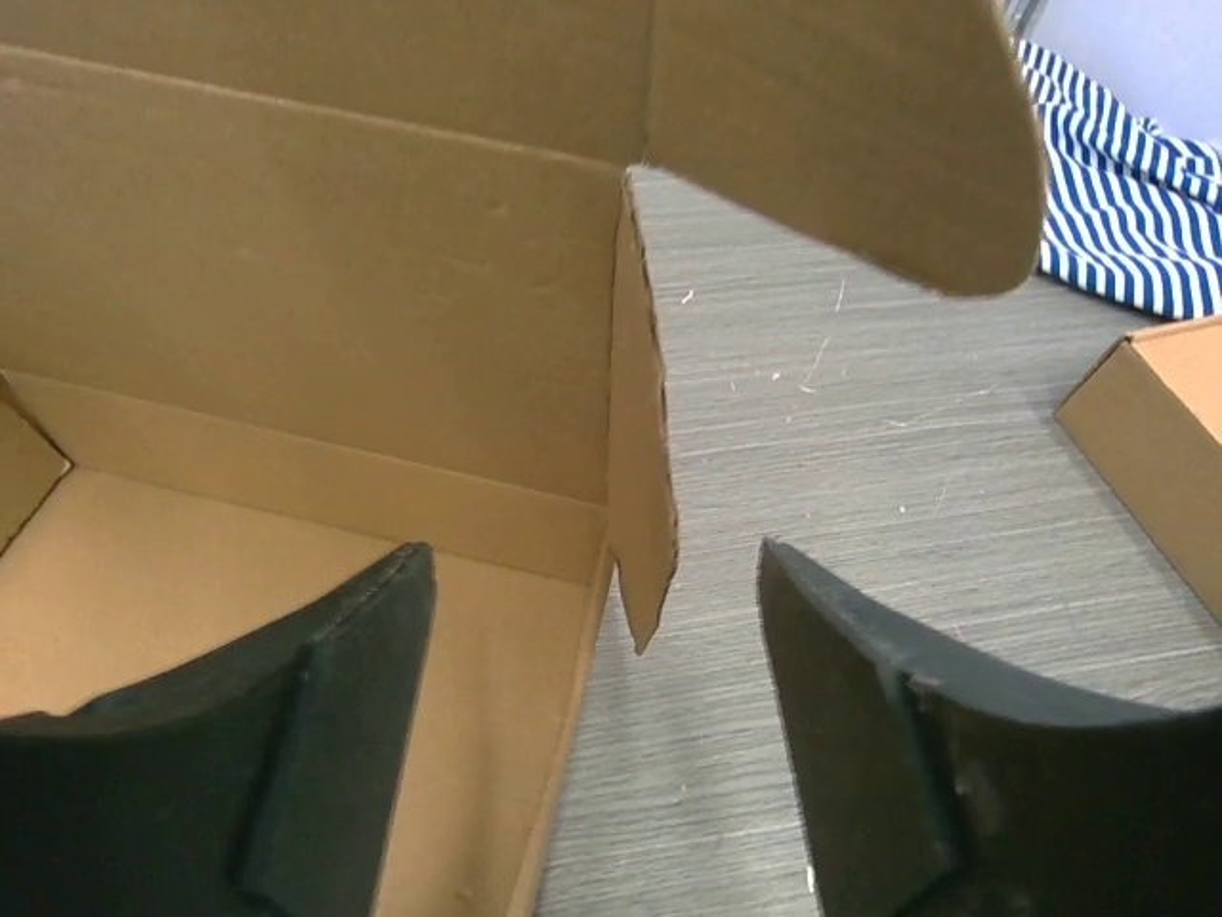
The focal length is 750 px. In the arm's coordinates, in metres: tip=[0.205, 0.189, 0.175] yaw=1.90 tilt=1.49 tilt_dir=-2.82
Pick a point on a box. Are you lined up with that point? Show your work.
Box: at (277, 304)
Where the gripper would land if it went straight down: (569, 765)
Offset right in the image ~ -0.079 m
Offset up in the image ~ 0.069 m
Image right, in the arm's axes = (cos(yaw), sin(yaw)) = (cos(1.90), sin(1.90)) = (-0.323, 0.946)
Image up, in the arm's axes = (-sin(yaw), cos(yaw)) = (-0.946, -0.323)
Move = offset right * image right + offset up * image up = -0.079 * (-0.323, 0.946) + 0.069 * (-0.946, -0.323) = (-0.040, -0.097) m
Target = tip + move = (0.205, 0.189) + (-0.040, -0.097) = (0.165, 0.092) m
Distance to move = sqrt((-0.040)**2 + (-0.097)**2) = 0.105 m
Lined up (within 0.02 m)? 0.105 >= 0.02, so no
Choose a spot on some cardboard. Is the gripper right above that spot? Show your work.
Cardboard: at (1142, 415)
Where the gripper would land if it went straight down: (569, 765)
Offset right in the image ~ 0.267 m
Offset up in the image ~ 0.151 m
Image right, in the arm's axes = (cos(yaw), sin(yaw)) = (cos(1.90), sin(1.90)) = (-0.323, 0.946)
Image up, in the arm's axes = (-sin(yaw), cos(yaw)) = (-0.946, -0.323)
Move = offset right * image right + offset up * image up = 0.267 * (-0.323, 0.946) + 0.151 * (-0.946, -0.323) = (-0.229, 0.204) m
Target = tip + move = (0.205, 0.189) + (-0.229, 0.204) = (-0.024, 0.393) m
Distance to move = sqrt((-0.229)**2 + 0.204**2) = 0.307 m
Lined up (within 0.02 m)? 0.307 >= 0.02, so no
